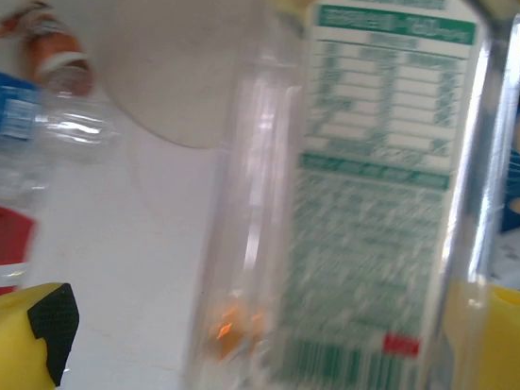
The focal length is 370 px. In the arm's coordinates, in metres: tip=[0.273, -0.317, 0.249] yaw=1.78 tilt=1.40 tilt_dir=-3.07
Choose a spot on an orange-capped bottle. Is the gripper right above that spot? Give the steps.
Orange-capped bottle: pixel (50, 50)
Spot straight below the gripper: below the image
Gap right in the image ≈ -0.128 m
Gap up in the image ≈ 0.297 m
Image right, in the arm's axes = (cos(yaw), sin(yaw)) = (cos(1.78), sin(1.78)) = (-0.208, 0.978)
Image up, in the arm's axes = (-sin(yaw), cos(yaw)) = (-0.978, -0.208)
Move = gap right * image right + gap up * image up = -0.128 * (-0.208, 0.978) + 0.297 * (-0.978, -0.208) = (-0.264, -0.187) m
Target = tip + move = (0.273, -0.317) + (-0.264, -0.187) = (0.009, -0.504) m
Distance to move = sqrt((-0.264)^2 + (-0.187)^2) = 0.324 m
Lined up (within 0.02 m)? 0.324 >= 0.02, so no
